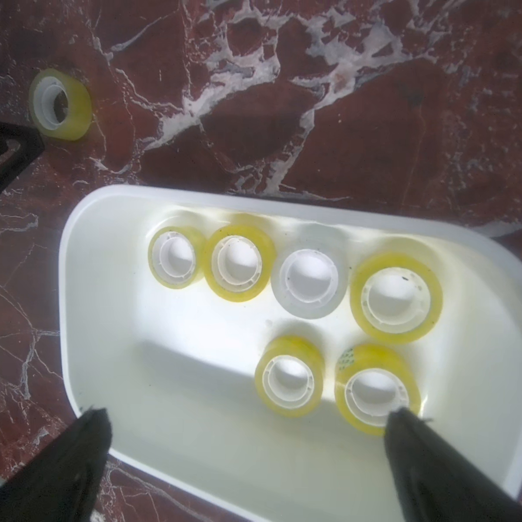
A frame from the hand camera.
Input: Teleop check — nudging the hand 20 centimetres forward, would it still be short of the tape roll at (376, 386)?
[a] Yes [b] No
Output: b
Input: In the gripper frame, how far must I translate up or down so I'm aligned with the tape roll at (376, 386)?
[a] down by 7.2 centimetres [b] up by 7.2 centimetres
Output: a
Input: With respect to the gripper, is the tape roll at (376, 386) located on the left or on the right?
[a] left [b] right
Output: b
